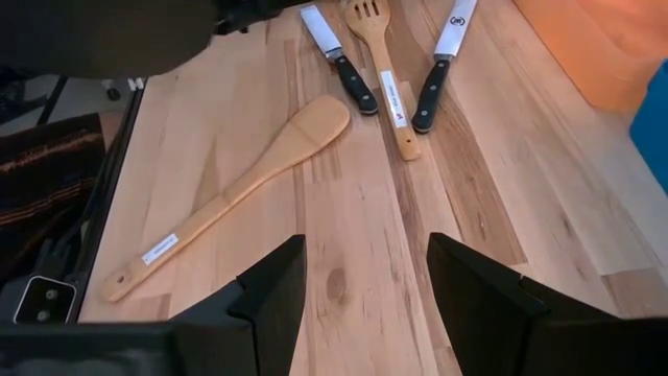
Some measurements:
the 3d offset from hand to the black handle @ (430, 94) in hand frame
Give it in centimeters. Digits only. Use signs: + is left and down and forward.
[-8.2, -2.2, +27.3]

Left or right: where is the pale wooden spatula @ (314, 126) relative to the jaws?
left

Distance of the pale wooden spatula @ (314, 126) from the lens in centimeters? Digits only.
37.9

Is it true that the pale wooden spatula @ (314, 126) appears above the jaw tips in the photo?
yes

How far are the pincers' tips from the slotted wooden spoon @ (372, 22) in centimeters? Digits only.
42.1

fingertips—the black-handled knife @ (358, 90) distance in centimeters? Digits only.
30.2

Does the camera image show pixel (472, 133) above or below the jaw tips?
above

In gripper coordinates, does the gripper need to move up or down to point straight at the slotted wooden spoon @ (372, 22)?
up

